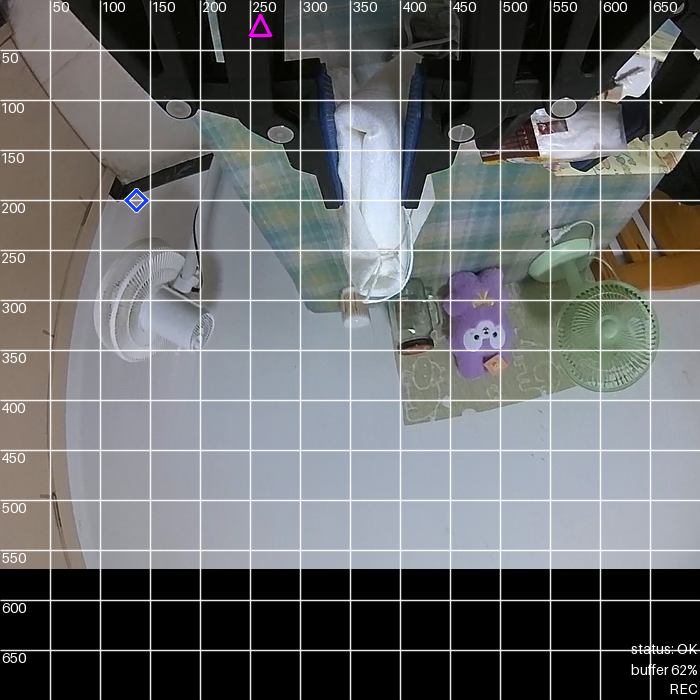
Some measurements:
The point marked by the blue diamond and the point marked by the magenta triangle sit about 1.387 metres from each other.
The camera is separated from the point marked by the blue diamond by 1.112 metres.
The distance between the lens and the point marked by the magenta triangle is 0.046 metres.
